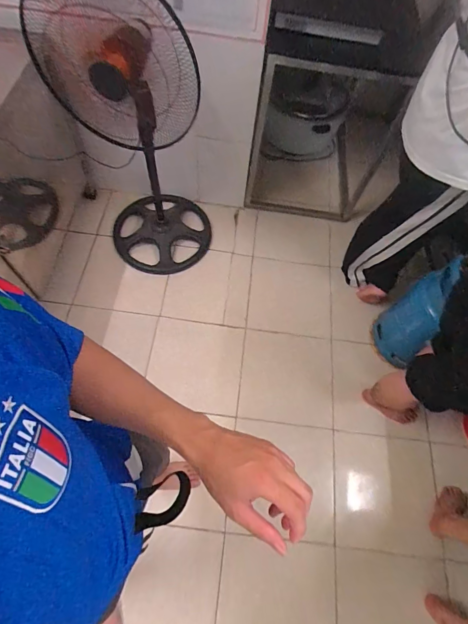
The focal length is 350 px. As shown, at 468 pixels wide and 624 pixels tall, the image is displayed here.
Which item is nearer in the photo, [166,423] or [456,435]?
[166,423]

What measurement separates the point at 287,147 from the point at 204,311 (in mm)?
1200

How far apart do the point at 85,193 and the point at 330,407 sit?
5.182 feet

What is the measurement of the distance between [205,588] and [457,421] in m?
1.211

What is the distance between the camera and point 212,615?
118.0 centimetres

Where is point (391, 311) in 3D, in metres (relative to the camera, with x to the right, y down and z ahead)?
(0.700, -0.004, 1.577)

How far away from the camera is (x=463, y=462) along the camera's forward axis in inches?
58.67

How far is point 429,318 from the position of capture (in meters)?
1.408

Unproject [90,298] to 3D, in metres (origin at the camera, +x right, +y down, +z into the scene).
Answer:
(-0.645, -0.063, 1.592)

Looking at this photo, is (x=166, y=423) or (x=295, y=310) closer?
(x=166, y=423)

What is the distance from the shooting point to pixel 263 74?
1333 mm

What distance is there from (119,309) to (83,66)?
92.3cm

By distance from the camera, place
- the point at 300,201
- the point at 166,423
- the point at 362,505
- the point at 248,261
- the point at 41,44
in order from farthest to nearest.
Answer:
the point at 300,201, the point at 248,261, the point at 362,505, the point at 41,44, the point at 166,423

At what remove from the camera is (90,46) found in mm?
948

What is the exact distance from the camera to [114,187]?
175.3 centimetres

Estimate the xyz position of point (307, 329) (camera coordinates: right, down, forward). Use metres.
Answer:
(0.339, 0.081, 1.641)

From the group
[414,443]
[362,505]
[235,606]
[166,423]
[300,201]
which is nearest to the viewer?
[166,423]

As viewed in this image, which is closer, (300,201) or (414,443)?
(414,443)

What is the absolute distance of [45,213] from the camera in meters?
1.702

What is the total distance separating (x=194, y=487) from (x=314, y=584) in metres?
0.514

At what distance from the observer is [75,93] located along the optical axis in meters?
1.085

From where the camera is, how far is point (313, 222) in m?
1.954

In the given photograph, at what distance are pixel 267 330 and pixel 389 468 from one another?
2.432 feet
